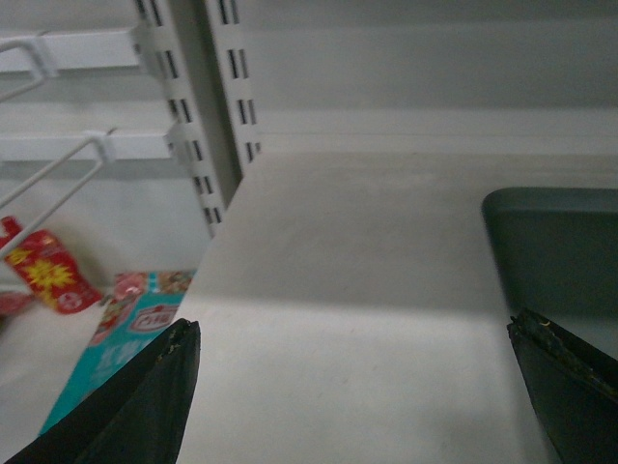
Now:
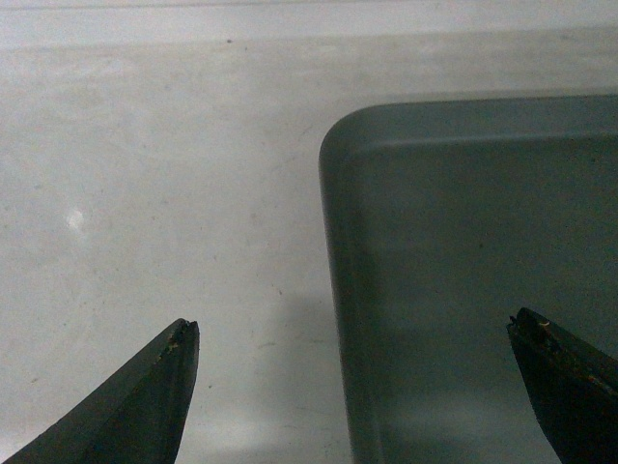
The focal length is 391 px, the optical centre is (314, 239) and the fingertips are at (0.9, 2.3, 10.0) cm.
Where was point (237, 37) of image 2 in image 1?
[418, 151]
